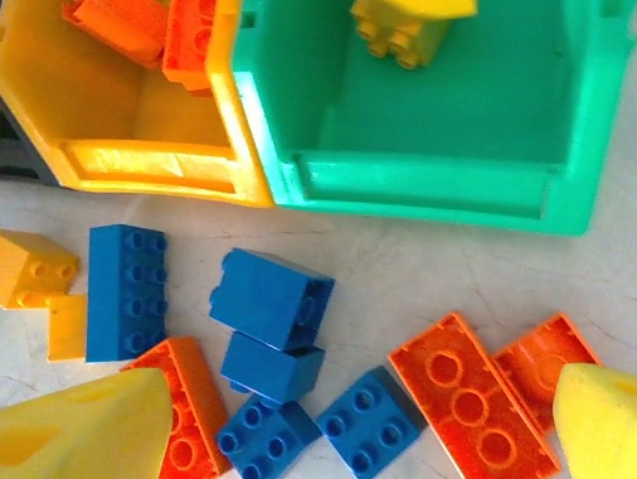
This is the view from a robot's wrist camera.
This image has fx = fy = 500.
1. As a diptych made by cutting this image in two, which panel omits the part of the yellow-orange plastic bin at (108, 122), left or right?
Right
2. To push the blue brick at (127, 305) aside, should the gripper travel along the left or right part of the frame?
Left
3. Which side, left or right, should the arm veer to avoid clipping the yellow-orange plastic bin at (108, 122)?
Right
